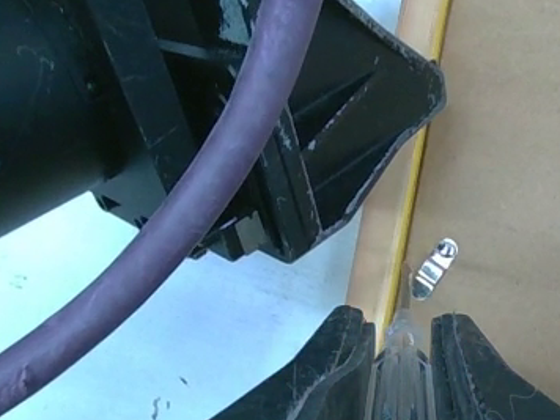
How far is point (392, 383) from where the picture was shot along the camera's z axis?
0.376 ft

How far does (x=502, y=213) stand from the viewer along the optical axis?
0.770 feet

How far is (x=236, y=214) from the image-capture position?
0.524 feet

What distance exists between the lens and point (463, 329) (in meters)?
0.12

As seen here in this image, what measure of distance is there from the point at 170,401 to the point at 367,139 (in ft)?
0.48

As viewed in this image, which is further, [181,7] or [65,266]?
[65,266]

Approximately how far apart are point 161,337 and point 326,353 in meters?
0.18

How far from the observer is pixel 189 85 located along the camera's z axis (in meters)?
0.15

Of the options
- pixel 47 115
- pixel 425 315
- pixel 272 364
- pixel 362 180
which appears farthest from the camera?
pixel 272 364

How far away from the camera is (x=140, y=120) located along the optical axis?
142 mm

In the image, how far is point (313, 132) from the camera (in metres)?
0.18

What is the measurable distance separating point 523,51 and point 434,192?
0.200 ft

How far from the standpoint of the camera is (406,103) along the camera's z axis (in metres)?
0.20

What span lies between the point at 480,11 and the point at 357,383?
0.19m

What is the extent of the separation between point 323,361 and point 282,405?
19 mm

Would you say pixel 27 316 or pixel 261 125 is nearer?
pixel 261 125

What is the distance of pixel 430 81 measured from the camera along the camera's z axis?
204 mm

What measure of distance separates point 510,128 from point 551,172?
2.2 centimetres

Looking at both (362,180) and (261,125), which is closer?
(261,125)

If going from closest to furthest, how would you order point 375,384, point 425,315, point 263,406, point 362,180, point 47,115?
point 263,406, point 375,384, point 47,115, point 362,180, point 425,315

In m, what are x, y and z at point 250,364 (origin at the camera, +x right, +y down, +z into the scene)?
(-0.010, 0.060, 0.268)

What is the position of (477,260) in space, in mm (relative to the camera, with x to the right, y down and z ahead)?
(71, 18, 236)

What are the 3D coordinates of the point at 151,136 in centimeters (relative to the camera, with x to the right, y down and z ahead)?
(-2.5, -1.5, 14.5)
